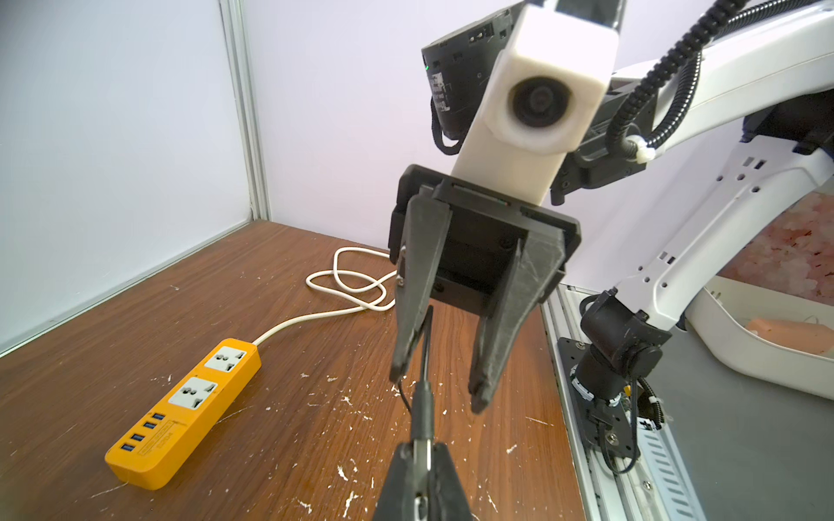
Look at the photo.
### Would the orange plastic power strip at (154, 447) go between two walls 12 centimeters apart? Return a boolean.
true

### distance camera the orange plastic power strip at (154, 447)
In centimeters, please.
27.4

